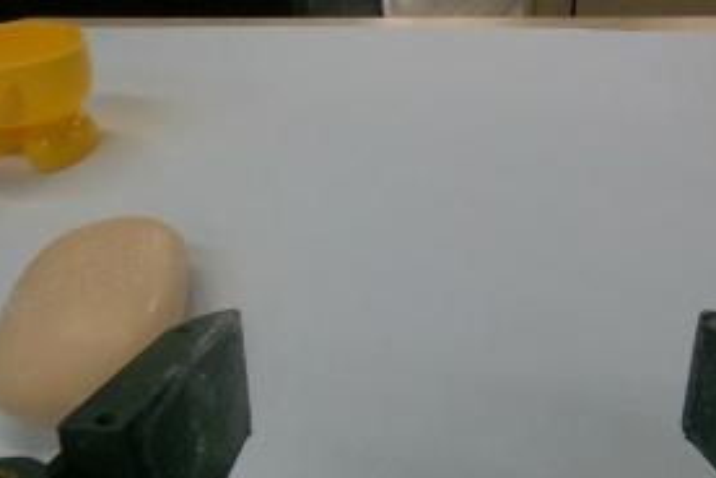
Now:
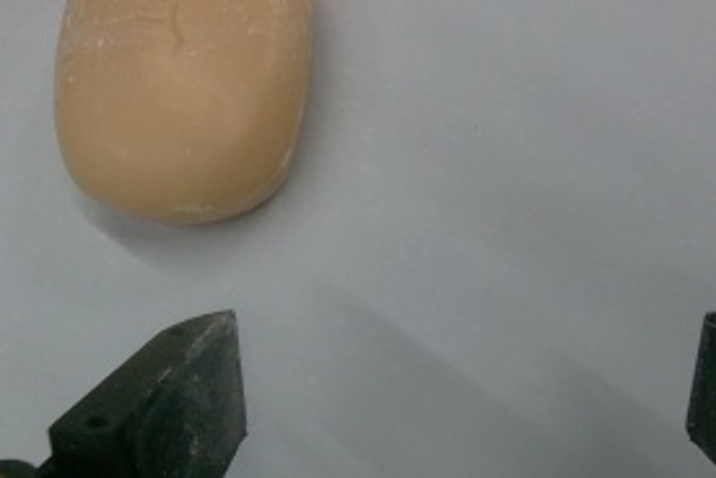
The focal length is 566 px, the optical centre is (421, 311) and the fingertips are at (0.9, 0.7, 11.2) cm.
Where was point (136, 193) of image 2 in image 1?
[42, 398]
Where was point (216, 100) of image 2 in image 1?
[108, 321]
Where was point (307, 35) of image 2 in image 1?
[183, 281]
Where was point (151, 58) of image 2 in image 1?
[63, 306]
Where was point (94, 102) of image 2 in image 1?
[16, 342]
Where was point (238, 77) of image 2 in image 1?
[126, 306]
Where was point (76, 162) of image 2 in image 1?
out of view
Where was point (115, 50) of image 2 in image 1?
[37, 308]
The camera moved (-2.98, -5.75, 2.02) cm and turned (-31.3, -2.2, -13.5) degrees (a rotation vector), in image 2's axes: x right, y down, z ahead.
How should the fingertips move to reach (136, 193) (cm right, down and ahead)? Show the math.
Same point in image 1: (42, 398)
Lens distortion: small
Corrected for the turn = (42, 398) rotated by (31.3, 2.2, 13.5) degrees = (60, -21)
Shift in y = -21 - 193 = -214 px
Pixels from centre = -21 - 311 = -332 px
Depth = (focal length * move down - pixels from centre * move ahead) / shift = (566 * (-5.75) - (-332) * 2.02) / (-214) = (-3254.5 - (-670.64)) / (-214) = -2583.86 / (-214) = 12.1 cm
Right of the camera = (x - centre x) * depth / focal length = (136 - 421) * 12.1 / 566 = -6.1 cm
Down from the camera = (y - centre y) * depth / focal length = (193 - 311) * 12.1 / 566 = -2.5 cm
From the fingertips = (right, down, depth) - fingertips = (-6.1, -2.5, 12.1) - (0.9, 0.7, 11.2) = (-7.0, -3.2, 0.9) cm
If I closed now, would that point be between the fingertips? no
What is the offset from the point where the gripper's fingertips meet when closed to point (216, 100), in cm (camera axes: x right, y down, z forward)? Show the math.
Same point in image 1: (108, 321)
Lens distortion: small
Corrected for the turn = (108, 321) rotated by (31.3, 2.2, 13.5) degrees = (126, -105)
Shift in y = -105 - 100 = -205 px
Pixels from centre = -105 - 311 = -416 px
Depth = (focal length * move down - pixels from centre * move ahead) / shift = (566 * (-5.75) - (-416) * 2.02) / (-205) = (-3254.5 - (-840.32)) / (-205) = -2414.18 / (-205) = 11.8 cm
Right of the camera = (x - centre x) * depth / focal length = (216 - 421) * 11.8 / 566 = -4.3 cm
Down from the camera = (y - centre y) * depth / focal length = (100 - 311) * 11.8 / 566 = -4.4 cm
From the fingertips = (right, down, depth) - fingertips = (-4.3, -4.4, 11.8) - (0.9, 0.7, 11.2) = (-5.2, -5.1, 0.6) cm
If I closed now, would that point be between the fingertips? no
